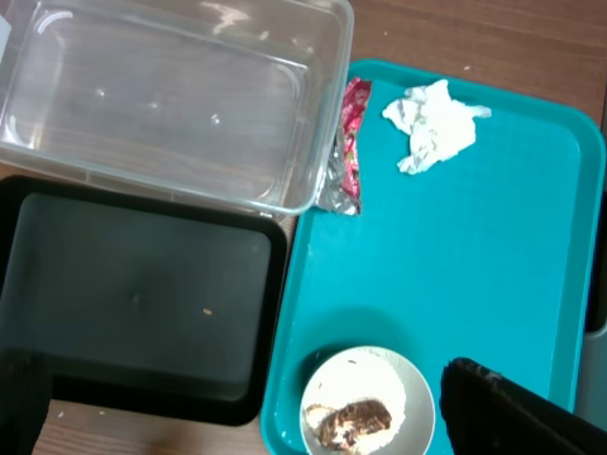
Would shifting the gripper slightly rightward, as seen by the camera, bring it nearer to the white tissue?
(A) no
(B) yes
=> B
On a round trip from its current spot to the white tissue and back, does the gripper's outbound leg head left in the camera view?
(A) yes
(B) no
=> B
